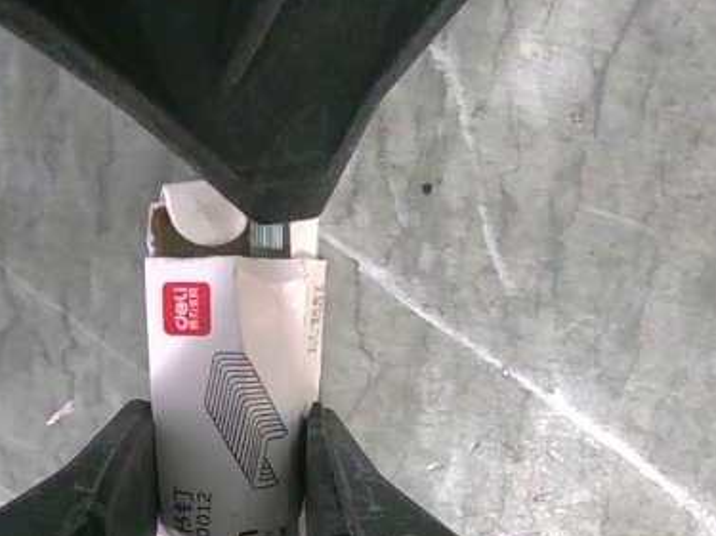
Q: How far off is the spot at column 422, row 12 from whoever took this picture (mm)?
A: 101 mm
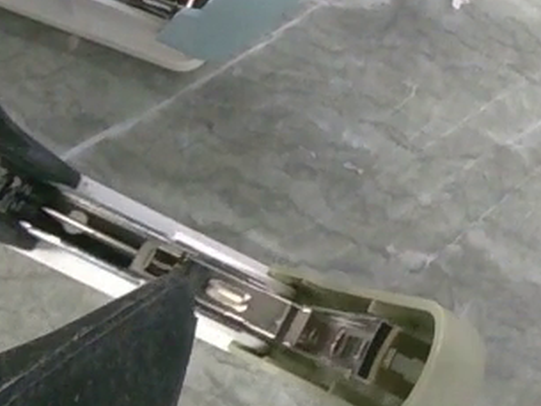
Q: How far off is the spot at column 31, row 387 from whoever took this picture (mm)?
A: 99 mm
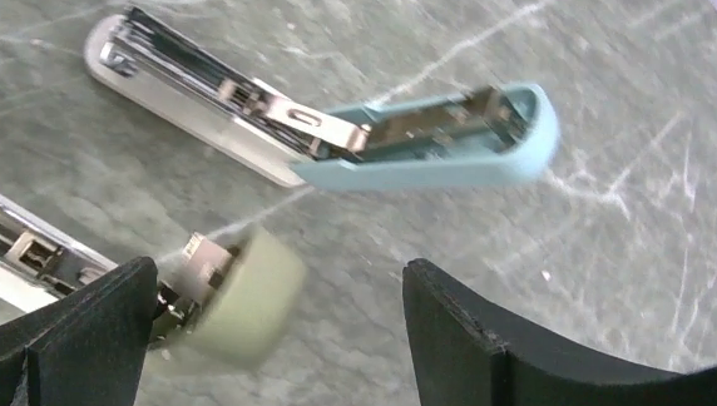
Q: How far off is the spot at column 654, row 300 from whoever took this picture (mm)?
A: 343 mm
